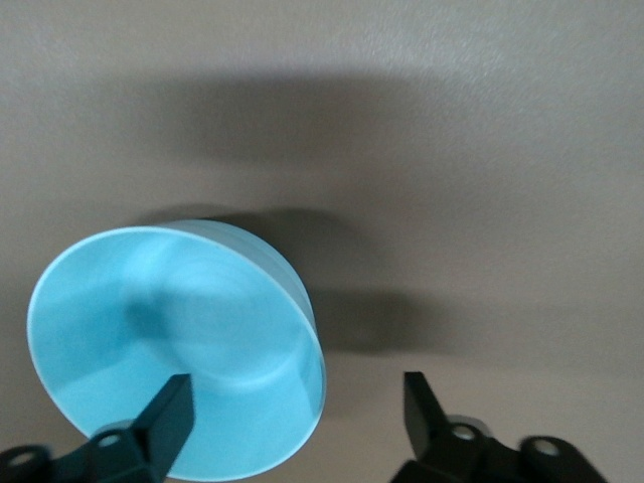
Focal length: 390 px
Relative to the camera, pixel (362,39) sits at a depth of 0.15 m.
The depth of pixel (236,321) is 0.19 m.
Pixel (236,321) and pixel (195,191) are 0.07 m apart.
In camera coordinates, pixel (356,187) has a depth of 0.17 m.
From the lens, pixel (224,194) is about 0.17 m away.
